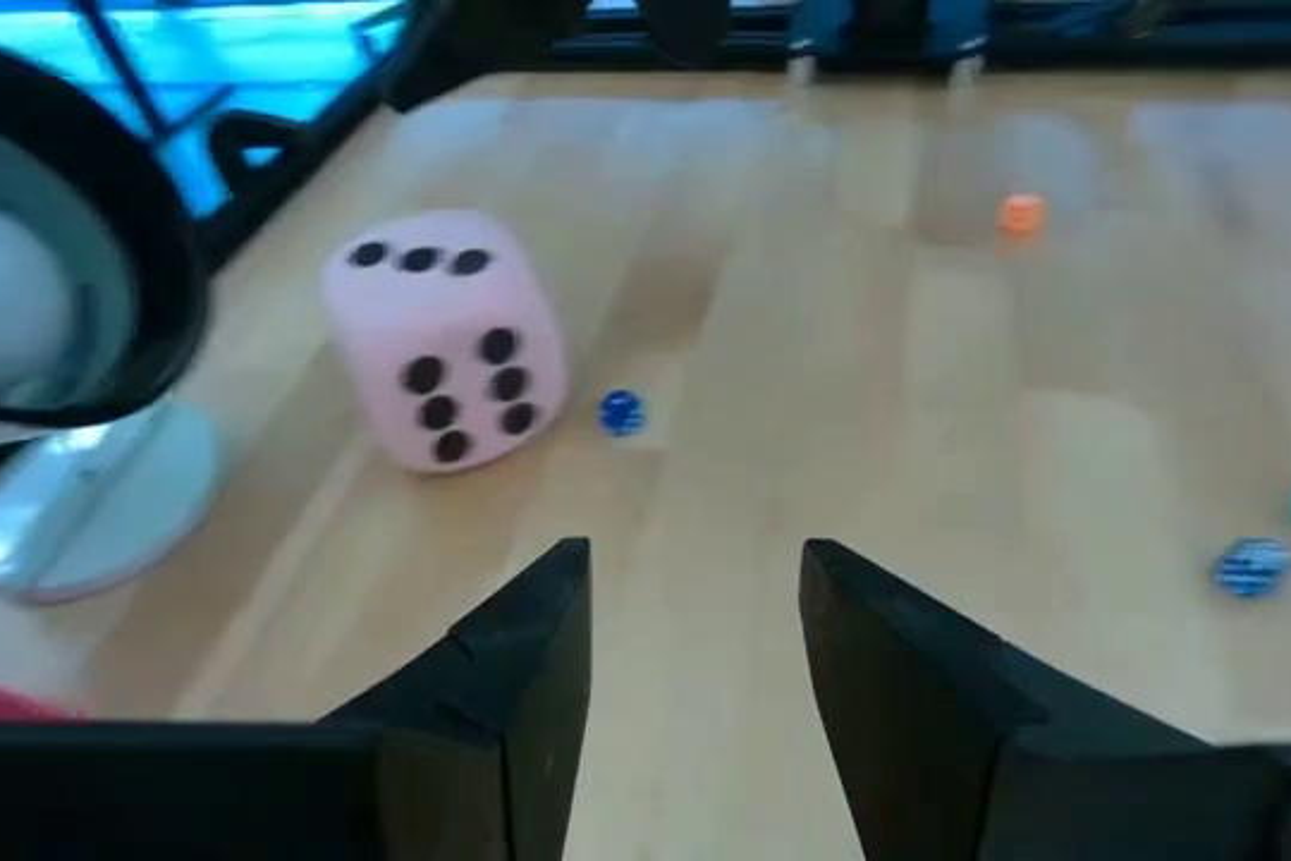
width check, the pink die vs 16 cm: is it wider
(yes/no) no
